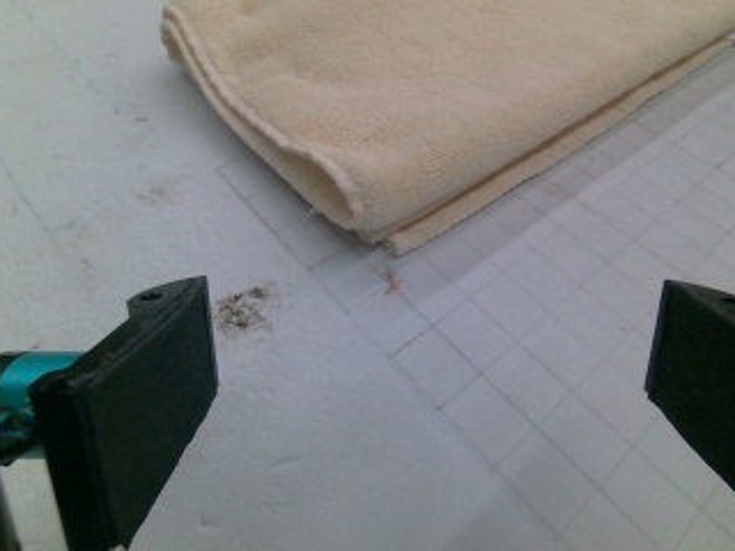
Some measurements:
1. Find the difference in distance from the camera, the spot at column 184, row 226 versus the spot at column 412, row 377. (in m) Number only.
0.036
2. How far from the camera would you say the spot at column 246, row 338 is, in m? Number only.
0.170
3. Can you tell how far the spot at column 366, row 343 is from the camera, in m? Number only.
0.171
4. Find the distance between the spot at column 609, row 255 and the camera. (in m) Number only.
0.203
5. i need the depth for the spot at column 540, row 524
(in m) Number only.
0.138
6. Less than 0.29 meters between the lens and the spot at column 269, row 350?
Yep
